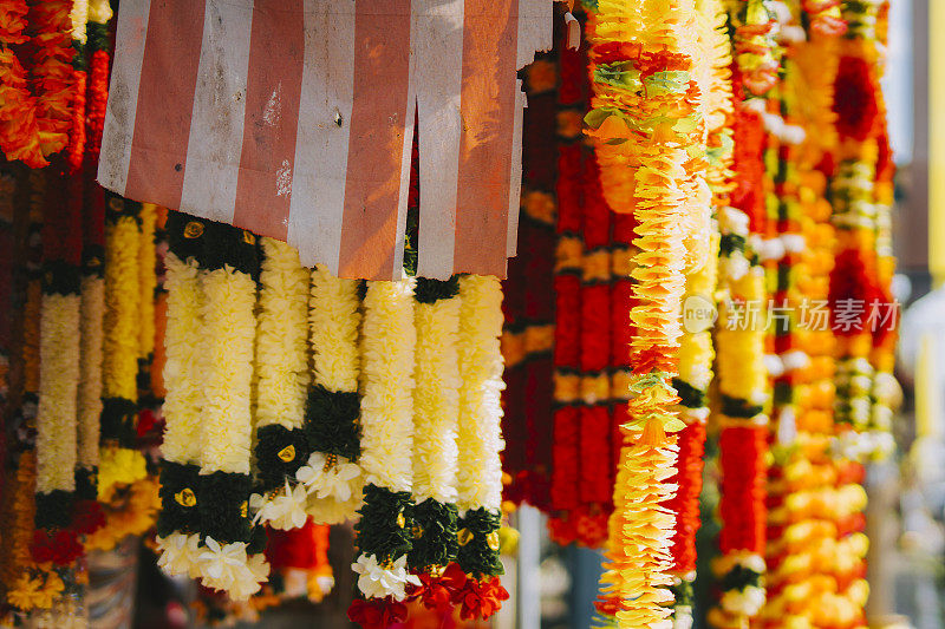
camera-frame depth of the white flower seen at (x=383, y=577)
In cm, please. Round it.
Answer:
104 cm
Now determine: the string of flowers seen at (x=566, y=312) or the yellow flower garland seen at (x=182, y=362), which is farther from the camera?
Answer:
the string of flowers
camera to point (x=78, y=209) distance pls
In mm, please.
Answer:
1226 mm
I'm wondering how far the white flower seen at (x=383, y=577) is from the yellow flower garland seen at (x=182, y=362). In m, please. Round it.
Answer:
0.34 m
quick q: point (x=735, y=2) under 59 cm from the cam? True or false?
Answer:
false
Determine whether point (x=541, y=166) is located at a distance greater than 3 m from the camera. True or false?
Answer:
false
